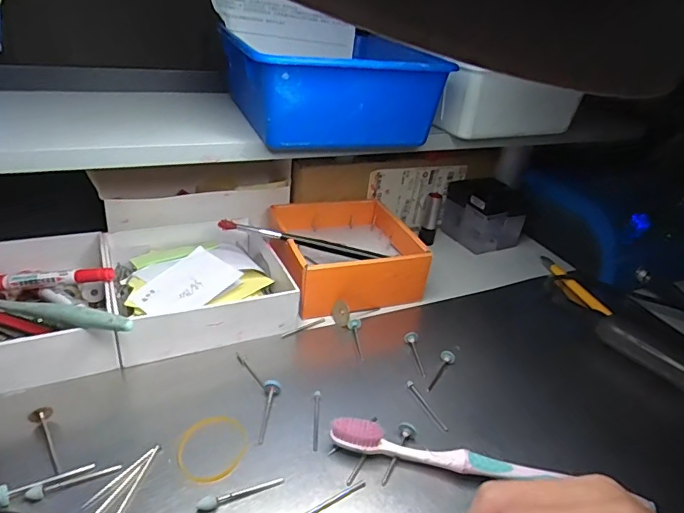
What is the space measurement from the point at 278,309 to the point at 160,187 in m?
0.221

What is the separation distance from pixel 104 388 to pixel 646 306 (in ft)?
1.589

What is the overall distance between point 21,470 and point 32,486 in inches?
0.88

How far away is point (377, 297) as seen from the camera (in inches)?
16.67

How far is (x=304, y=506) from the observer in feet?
0.850

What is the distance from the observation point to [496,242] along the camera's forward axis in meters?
0.551

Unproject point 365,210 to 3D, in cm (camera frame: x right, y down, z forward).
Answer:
(2.5, -4.8, 50.6)

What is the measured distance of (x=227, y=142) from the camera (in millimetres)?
354

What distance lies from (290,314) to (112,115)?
197 mm

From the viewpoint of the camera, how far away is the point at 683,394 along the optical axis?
14.35 inches

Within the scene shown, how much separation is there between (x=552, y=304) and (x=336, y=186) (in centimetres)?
23.6

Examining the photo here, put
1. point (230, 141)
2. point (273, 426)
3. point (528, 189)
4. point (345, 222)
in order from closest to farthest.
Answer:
point (273, 426) → point (230, 141) → point (345, 222) → point (528, 189)

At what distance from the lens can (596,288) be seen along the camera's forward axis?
49.8cm

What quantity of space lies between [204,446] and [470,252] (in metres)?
0.362

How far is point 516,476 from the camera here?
271 millimetres

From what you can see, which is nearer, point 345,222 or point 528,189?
point 345,222

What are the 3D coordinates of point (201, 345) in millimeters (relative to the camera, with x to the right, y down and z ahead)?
(-103, 66, 352)

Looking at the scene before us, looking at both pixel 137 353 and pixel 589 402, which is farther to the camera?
pixel 589 402

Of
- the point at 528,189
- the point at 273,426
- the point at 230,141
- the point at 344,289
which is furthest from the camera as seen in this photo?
the point at 528,189

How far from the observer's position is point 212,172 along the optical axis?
1.699ft

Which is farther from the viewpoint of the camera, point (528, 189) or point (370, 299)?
point (528, 189)

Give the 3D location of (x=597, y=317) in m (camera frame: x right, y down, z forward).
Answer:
(0.223, 0.054, 0.419)

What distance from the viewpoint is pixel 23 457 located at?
273 mm
